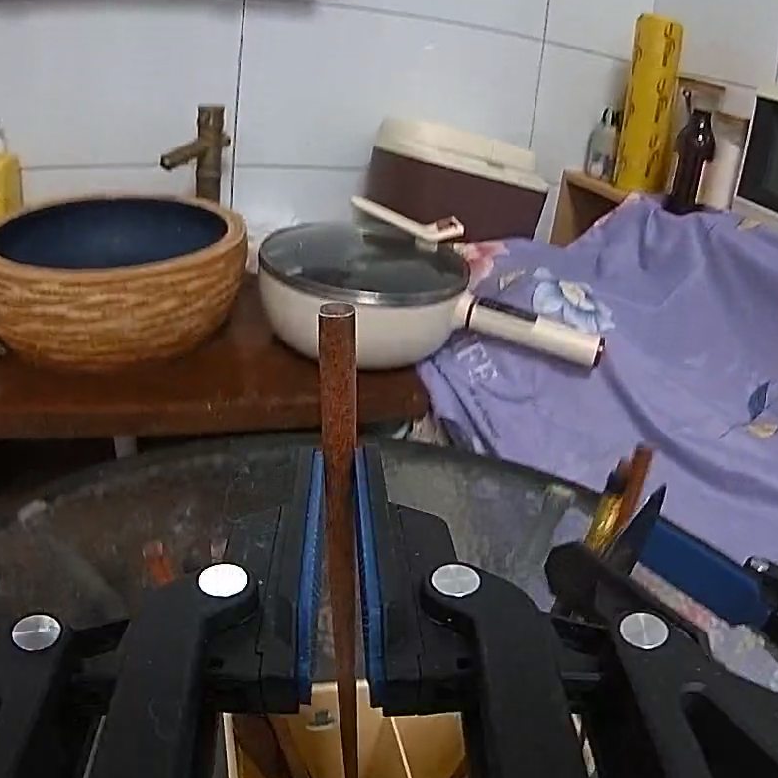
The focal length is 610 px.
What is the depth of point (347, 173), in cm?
111.0
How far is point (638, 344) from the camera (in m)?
0.757
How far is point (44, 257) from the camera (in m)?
0.830
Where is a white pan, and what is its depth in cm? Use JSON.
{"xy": [406, 286], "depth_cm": 73.8}
